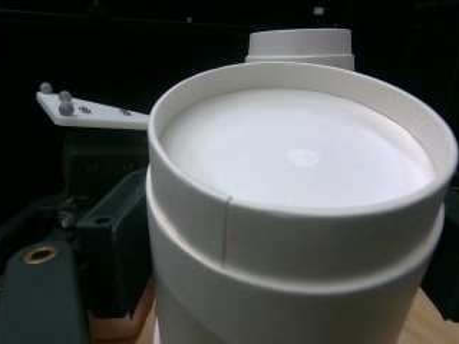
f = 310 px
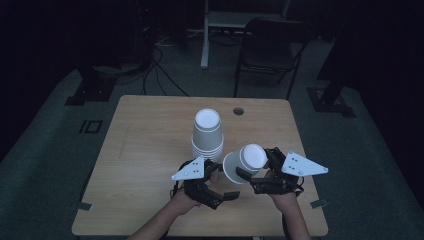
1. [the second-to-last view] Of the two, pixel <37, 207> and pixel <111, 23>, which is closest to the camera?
pixel <37, 207>
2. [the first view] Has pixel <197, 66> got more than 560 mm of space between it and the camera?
yes
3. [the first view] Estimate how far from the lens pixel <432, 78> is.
1307 mm
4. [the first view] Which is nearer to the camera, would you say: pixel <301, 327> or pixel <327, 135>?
pixel <301, 327>
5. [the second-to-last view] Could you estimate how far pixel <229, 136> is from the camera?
77 mm
